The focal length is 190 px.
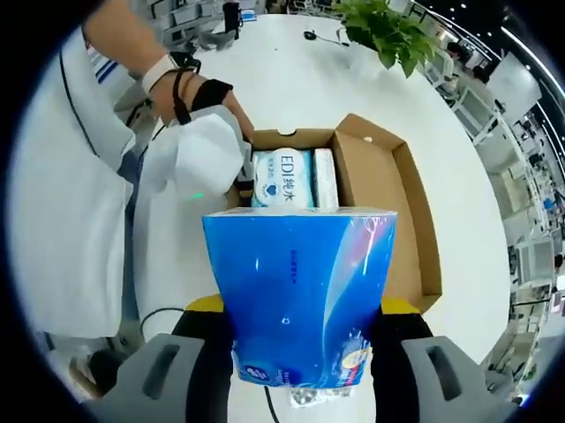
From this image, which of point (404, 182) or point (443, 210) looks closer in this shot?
point (404, 182)

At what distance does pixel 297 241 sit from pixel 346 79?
24.57 inches

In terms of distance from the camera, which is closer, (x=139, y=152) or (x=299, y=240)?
(x=299, y=240)

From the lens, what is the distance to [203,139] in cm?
13.4

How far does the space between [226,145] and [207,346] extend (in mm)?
152

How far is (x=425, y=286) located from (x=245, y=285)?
0.318 metres

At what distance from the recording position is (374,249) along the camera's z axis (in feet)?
0.246

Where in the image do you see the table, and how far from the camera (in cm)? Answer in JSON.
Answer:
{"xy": [291, 79], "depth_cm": 44.0}

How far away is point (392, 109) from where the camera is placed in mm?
453

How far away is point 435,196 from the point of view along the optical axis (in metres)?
0.369

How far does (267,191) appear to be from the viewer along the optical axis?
0.839ft

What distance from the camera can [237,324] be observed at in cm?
7.7

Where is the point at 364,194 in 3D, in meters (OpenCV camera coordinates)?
(0.097, -0.027, 0.246)

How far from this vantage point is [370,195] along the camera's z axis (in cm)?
25.2

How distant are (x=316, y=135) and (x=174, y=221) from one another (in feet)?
0.946

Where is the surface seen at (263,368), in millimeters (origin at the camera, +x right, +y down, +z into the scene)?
(-16, 82, 72)

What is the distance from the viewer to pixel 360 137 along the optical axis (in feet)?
0.954

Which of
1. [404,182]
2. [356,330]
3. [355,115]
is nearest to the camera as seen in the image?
[356,330]

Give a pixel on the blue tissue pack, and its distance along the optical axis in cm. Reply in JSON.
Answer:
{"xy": [300, 291], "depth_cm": 7.5}
